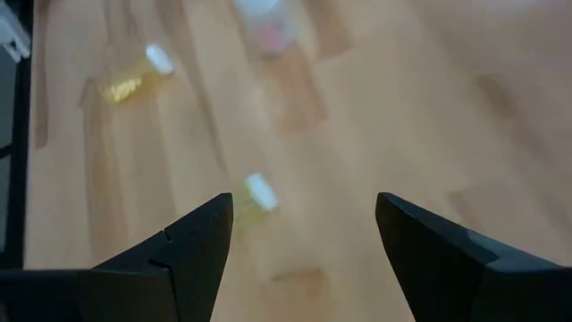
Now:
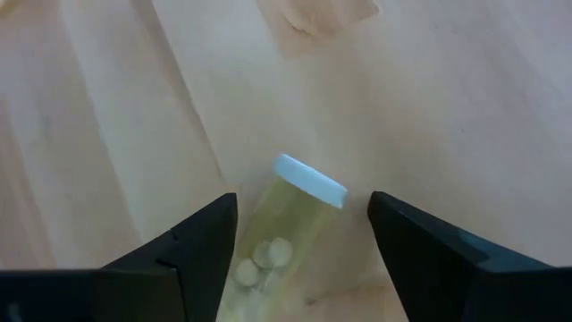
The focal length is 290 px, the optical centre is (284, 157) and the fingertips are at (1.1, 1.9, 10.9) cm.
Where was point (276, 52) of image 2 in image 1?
[273, 133]
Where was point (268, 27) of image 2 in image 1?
[270, 120]
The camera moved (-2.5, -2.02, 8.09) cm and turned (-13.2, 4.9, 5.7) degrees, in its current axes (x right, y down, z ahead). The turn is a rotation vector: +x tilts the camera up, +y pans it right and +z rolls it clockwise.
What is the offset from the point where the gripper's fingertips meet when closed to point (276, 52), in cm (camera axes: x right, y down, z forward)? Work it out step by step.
Match in image 1: (273, 133)
Lens distortion: small
Without the rotation = (273, 133) rotated by (13.2, -4.9, -5.7) degrees = (241, 65)
Shift in x = 241 − 276 = -35 px
Pixels from centre = 241 − 284 = -43 px
Depth = (focal length × move right − pixels from centre × move ahead) / shift = (290 × (-2.5) − (-43) × 8.09) / (-35) = (-725 − (-347.87)) / (-35) = -377.13 / (-35) = 10.8 cm
Right of the camera = (x − centre x) × depth / focal length = (276 − 284) × 10.8 / 290 = -0.3 cm
Down from the camera = (y − centre y) × depth / focal length = (52 − 157) × 10.8 / 290 = -3.9 cm
From the fingertips = (right, down, depth) − fingertips = (-0.3, -3.9, 10.8) − (1.1, 1.9, 10.9) = (-1.4, -5.8, -0.1) cm
Would closing now pinch that exact spot? no
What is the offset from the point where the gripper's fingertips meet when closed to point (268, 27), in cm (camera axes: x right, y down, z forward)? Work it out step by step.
Match in image 1: (270, 120)
Lens distortion: small
Without the rotation = (270, 120) rotated by (13.2, -4.9, -5.7) degrees = (236, 51)
Shift in x = 236 − 268 = -32 px
Pixels from centre = 236 − 284 = -48 px
Depth = (focal length × move right − pixels from centre × move ahead) / shift = (290 × (-2.5) − (-48) × 8.09) / (-32) = (-725 − (-388.32)) / (-32) = -336.68 / (-32) = 10.5 cm
Right of the camera = (x − centre x) × depth / focal length = (268 − 284) × 10.5 / 290 = -0.6 cm
Down from the camera = (y − centre y) × depth / focal length = (27 − 157) × 10.5 / 290 = -4.7 cm
From the fingertips = (right, down, depth) − fingertips = (-0.6, -4.7, 10.5) − (1.1, 1.9, 10.9) = (-1.7, -6.6, -0.4) cm
Would closing now pinch that exact spot? no
